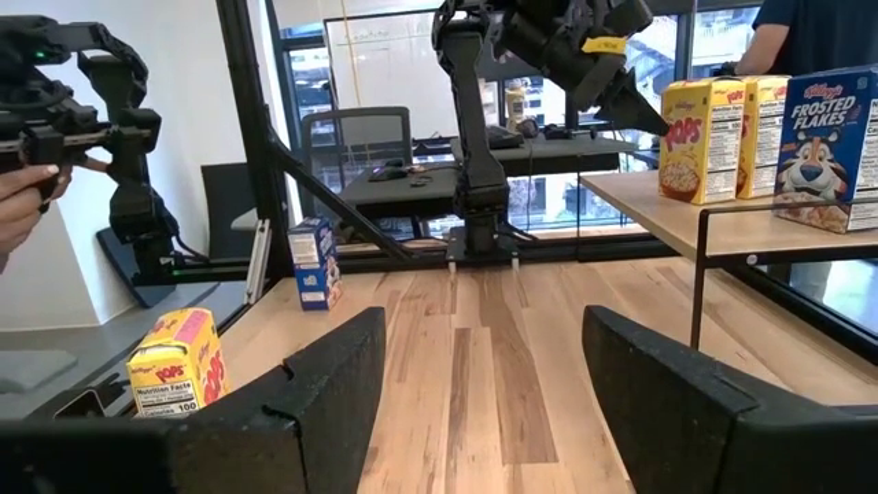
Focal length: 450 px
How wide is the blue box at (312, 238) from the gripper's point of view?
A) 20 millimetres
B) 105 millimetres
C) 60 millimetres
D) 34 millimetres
C
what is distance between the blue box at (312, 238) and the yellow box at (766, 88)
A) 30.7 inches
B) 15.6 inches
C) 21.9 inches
C
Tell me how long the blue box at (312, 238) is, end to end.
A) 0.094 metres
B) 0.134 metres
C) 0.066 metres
B
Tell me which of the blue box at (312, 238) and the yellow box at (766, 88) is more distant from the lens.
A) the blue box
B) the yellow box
A
